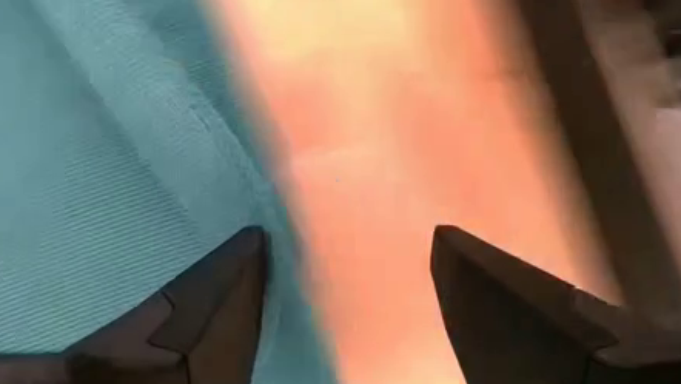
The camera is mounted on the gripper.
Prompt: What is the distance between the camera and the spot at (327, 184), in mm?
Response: about 151 millimetres

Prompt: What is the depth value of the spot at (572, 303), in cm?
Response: about 7.2 centimetres

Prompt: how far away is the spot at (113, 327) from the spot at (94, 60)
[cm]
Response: about 9.9 centimetres

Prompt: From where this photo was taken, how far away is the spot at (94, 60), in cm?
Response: about 13.4 centimetres

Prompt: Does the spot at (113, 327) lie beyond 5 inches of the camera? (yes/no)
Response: no

